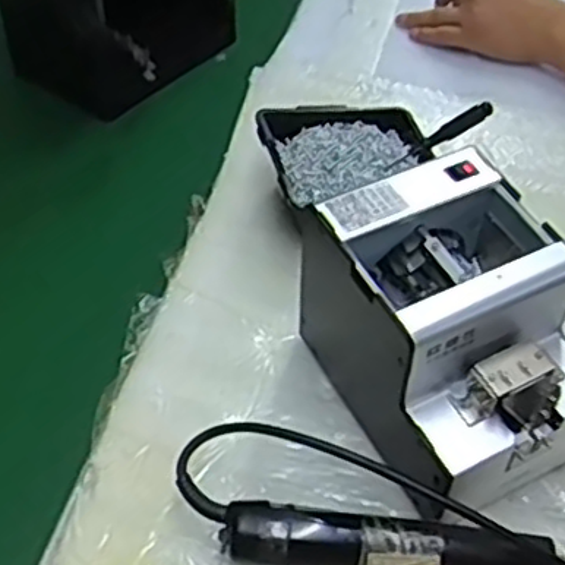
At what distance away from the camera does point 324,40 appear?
91.2cm

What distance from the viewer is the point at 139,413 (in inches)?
24.08

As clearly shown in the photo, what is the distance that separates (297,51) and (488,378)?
1.612 feet

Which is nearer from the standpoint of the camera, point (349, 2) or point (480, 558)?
point (480, 558)

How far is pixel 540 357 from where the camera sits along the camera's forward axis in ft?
1.73

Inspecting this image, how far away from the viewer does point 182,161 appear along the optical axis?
33.57 inches

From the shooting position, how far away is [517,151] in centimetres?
80.6

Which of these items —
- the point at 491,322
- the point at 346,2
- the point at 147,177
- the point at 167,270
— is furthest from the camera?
the point at 346,2

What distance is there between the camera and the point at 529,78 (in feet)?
2.87

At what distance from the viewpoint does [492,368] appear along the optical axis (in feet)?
1.71

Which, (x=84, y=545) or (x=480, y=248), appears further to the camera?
(x=480, y=248)

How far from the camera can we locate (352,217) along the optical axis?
53.8 cm

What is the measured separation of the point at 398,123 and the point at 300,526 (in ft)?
1.26

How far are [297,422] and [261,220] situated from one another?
0.20 metres

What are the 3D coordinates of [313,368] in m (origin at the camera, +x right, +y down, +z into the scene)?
(0.023, 0.063, 0.641)

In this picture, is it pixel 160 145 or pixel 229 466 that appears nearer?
pixel 229 466

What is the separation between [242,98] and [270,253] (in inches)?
8.76

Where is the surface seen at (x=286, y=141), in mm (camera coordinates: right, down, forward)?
(3, -116, 734)

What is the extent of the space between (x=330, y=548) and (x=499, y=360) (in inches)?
5.99

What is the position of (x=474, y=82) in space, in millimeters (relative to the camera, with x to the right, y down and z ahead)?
(190, -197, 865)

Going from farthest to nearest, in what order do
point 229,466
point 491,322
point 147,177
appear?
1. point 147,177
2. point 229,466
3. point 491,322

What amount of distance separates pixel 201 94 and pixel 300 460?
43.2 centimetres

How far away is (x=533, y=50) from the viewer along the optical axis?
0.87 metres
